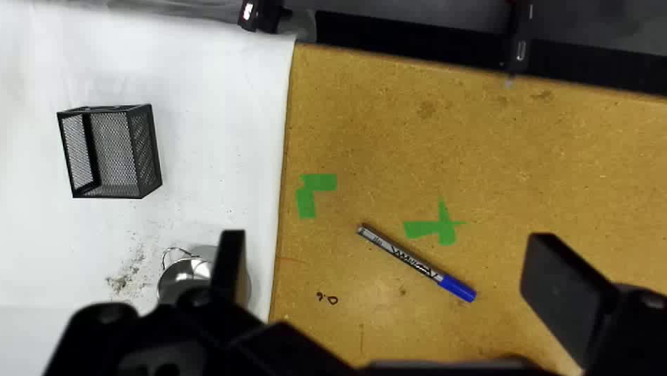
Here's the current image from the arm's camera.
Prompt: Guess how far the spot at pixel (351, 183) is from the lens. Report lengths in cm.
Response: 63.8 cm

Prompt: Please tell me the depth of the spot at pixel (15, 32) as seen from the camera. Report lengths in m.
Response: 0.641 m

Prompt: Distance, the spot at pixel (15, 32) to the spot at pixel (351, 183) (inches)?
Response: 18.9 in

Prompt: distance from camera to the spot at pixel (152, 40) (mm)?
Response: 620 mm

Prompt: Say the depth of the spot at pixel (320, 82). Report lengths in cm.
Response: 60.9 cm

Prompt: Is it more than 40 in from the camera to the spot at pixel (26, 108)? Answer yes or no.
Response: no

